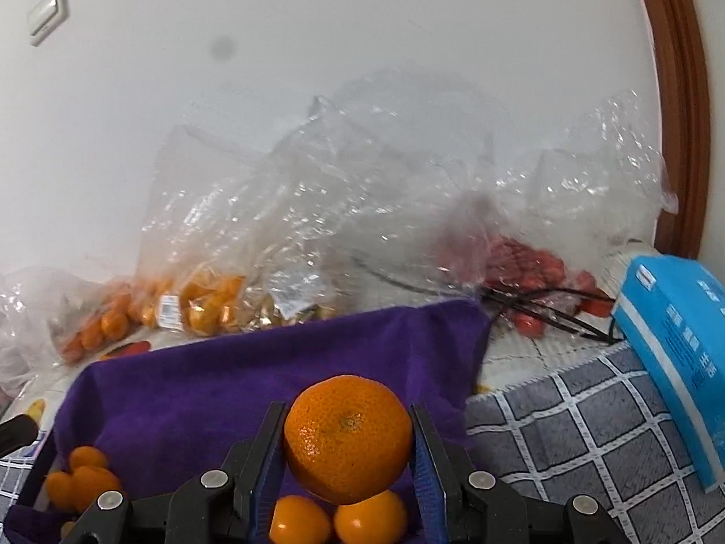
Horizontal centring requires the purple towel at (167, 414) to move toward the right.
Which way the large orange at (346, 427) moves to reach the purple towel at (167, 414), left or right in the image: left.
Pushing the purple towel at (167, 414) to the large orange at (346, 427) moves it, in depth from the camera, closer
